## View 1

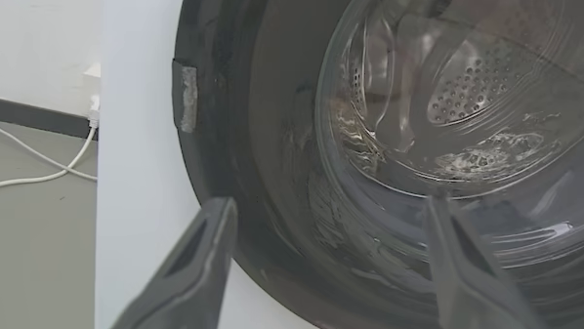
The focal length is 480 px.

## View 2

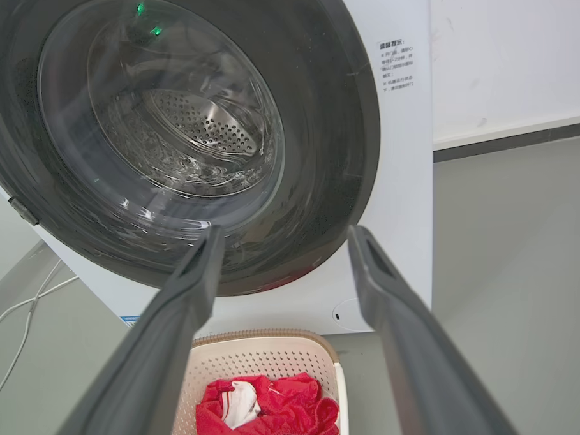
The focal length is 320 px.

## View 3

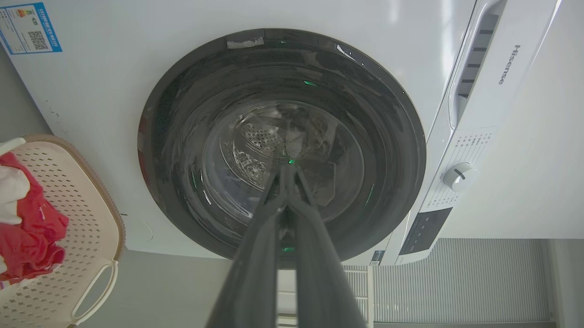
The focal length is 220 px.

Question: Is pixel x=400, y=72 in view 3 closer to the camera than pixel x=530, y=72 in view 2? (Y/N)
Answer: Y

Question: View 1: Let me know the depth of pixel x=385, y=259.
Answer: 43.0 cm

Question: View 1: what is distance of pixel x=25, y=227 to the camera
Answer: 86.3 cm

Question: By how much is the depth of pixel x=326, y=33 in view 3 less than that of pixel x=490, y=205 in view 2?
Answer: 52.4 cm

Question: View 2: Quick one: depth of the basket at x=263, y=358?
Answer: 56.1 cm

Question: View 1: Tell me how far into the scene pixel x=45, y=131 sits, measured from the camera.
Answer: 112.5 cm

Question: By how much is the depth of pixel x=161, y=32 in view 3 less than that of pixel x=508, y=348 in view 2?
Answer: 23.5 cm

